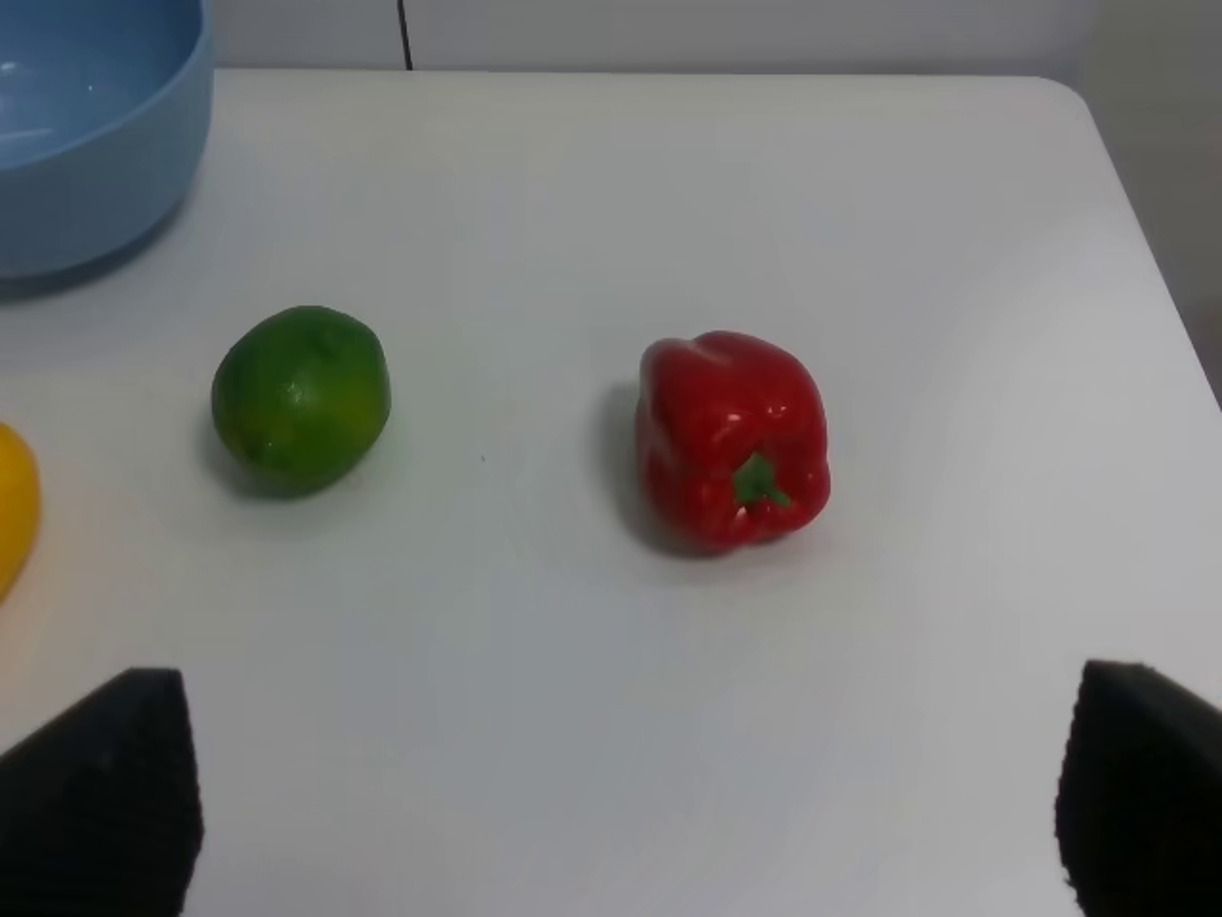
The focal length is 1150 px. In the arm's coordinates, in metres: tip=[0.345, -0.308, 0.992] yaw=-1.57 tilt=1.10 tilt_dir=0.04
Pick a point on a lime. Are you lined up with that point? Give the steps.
Lime: pixel (298, 396)
Going straight down, the gripper lands: below the picture
Offset right in the picture: about -0.137 m
Offset up in the picture: about 0.253 m
Picture right, in the arm's axes = (cos(yaw), sin(yaw)) = (cos(-1.57), sin(-1.57)) = (0.001, -1.000)
Picture up, in the arm's axes = (-sin(yaw), cos(yaw)) = (1.000, 0.001)
Move = offset right * picture right + offset up * picture up = -0.137 * (0.001, -1.000) + 0.253 * (1.000, 0.001) = (0.253, 0.137) m
New position = tip + move = (0.345, -0.308) + (0.253, 0.137) = (0.598, -0.171) m
Distance to move = sqrt(0.253^2 + 0.137^2) = 0.288 m
Lined up (within 0.02 m)? 0.288 >= 0.02, so no
